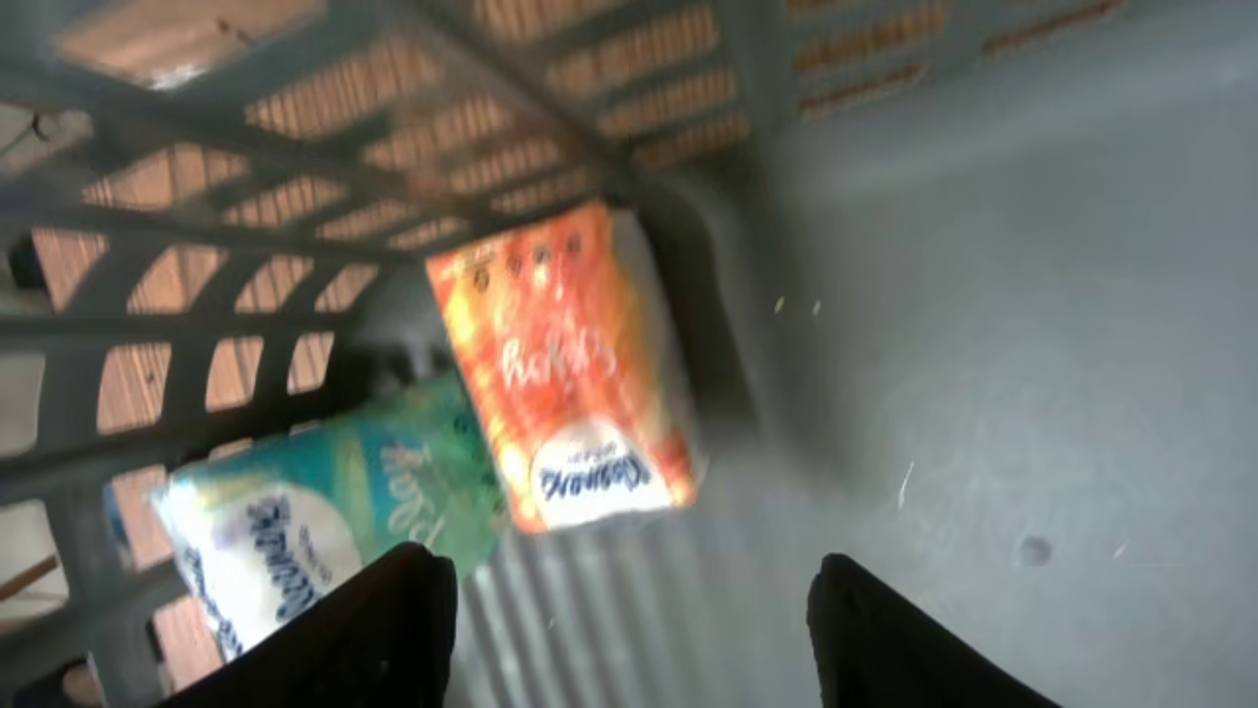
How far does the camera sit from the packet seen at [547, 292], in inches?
Around 6 inches.
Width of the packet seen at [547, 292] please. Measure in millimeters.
Maybe 52 millimeters.
